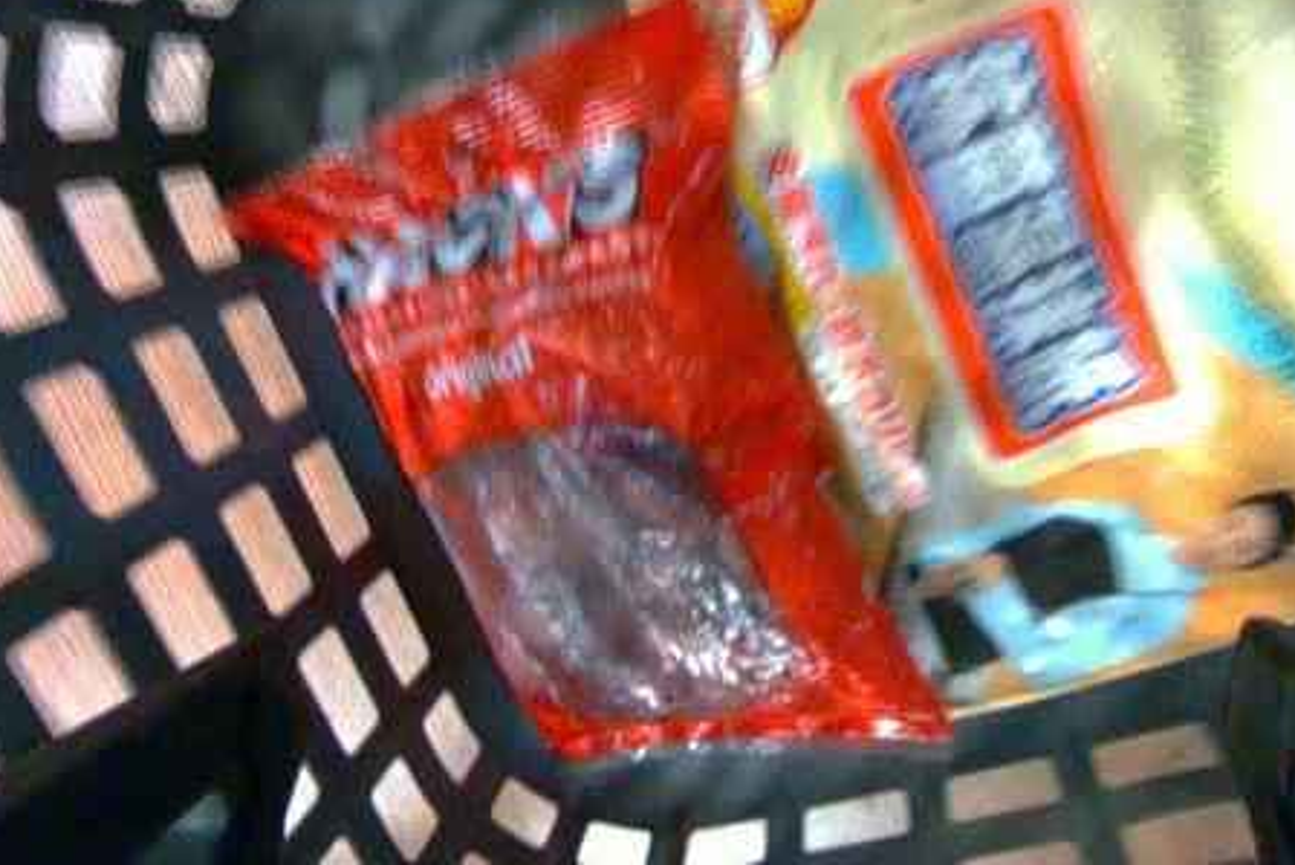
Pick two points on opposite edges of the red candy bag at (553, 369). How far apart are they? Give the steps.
True size ~ 14.9 cm
Edges: (455, 90), (684, 742)
Size in pixels = sqrt((684 - 455)**2 + (742 - 90)**2) = 691 px
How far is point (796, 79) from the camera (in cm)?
17.2
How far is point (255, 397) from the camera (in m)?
0.197
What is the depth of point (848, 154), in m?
0.177
